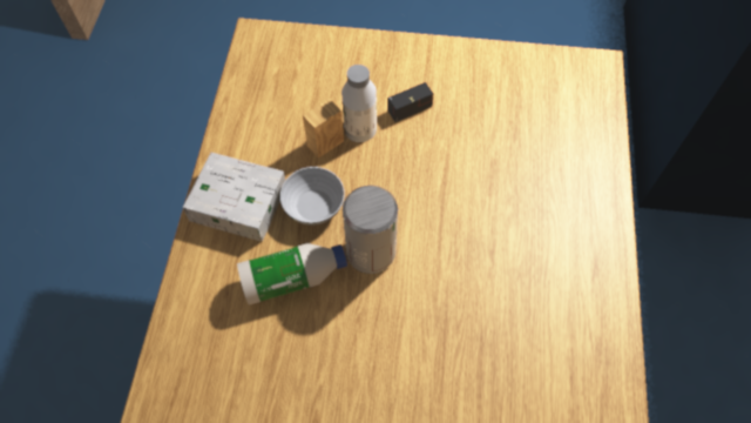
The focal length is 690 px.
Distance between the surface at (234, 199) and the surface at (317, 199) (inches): 4.5
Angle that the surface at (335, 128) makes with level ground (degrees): 90
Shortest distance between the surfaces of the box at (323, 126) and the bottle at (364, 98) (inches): 0.3
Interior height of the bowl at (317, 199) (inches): 1.2
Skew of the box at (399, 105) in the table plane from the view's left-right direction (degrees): 28
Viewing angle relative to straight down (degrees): 29
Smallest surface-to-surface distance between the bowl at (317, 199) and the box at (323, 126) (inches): 1.4
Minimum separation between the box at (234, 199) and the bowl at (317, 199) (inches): 0.2
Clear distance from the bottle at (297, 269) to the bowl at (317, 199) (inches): 1.2
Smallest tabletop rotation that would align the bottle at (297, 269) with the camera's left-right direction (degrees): 18
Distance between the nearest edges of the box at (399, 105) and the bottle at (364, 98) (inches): 1.1
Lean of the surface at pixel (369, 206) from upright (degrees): 90
